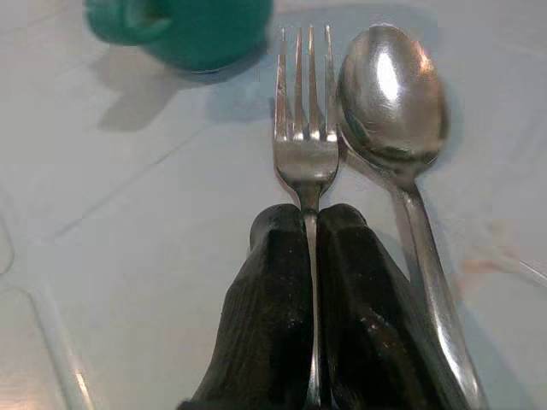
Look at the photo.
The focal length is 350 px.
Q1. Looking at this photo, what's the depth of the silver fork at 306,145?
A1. 5.0 inches

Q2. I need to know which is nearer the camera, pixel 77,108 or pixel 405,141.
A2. pixel 405,141

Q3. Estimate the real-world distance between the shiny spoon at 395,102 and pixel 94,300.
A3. 4.5 inches

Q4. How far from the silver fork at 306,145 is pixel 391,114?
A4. 1.2 inches

